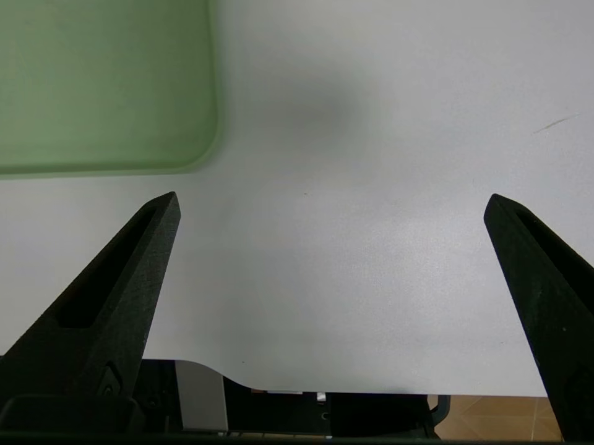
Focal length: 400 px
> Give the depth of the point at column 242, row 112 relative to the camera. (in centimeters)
I'd estimate 25.2 centimeters.
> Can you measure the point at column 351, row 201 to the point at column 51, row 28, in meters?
That's roughly 0.217 meters.
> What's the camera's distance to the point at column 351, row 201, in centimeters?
Maybe 25.8 centimeters.
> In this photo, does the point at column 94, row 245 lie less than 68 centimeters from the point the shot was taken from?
Yes.
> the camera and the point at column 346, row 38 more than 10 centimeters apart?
Yes.
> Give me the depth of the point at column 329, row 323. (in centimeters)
About 27.8 centimeters from the camera.
